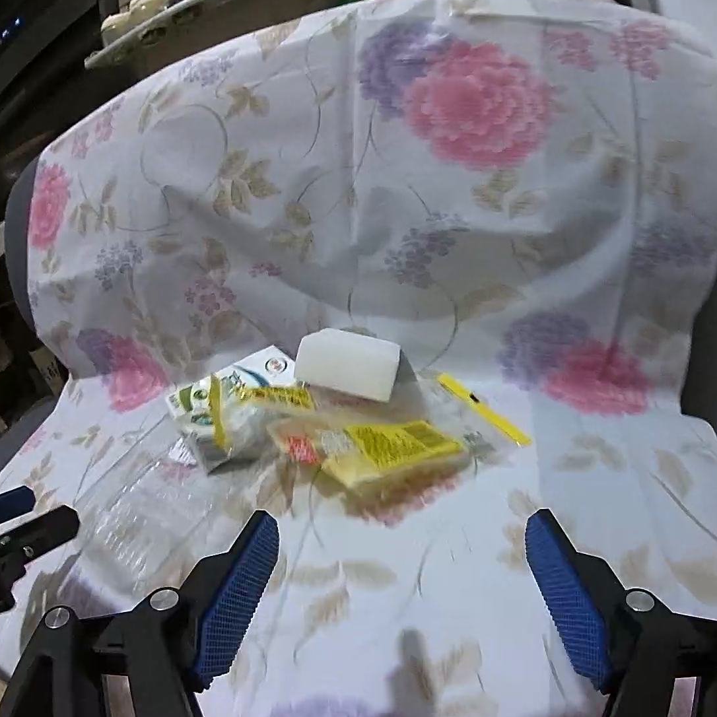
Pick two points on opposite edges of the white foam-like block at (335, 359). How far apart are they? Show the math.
Physical size ~ 6.8 cm
Endpoints: (298, 350), (395, 374)
Size in pixels = sqrt((395 - 298)**2 + (374 - 350)**2) = 100 px
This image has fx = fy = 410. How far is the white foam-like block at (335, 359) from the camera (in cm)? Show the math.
Depth = focal length * physical size / size in pixels = 410 * 6.8 / 100 = 27.9 cm
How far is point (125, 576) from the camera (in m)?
0.212
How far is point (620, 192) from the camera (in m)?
0.232
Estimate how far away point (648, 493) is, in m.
0.228
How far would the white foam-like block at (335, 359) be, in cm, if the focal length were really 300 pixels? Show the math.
Depth = focal length * physical size / size in pixels = 300 * 6.8 / 100 = 20.4 cm
